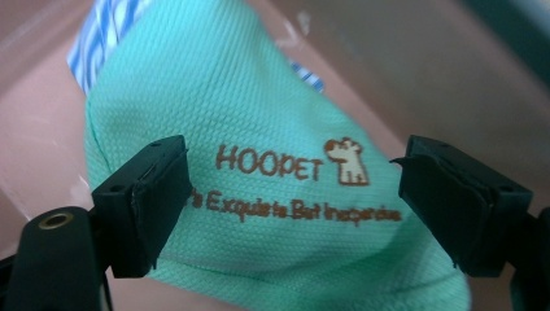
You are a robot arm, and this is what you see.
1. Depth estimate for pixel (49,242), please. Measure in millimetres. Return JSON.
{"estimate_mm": 60}
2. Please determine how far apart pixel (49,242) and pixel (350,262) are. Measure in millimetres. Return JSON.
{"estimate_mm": 98}
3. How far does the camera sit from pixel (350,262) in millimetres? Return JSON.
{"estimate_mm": 113}
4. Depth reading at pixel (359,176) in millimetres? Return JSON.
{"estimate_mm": 113}
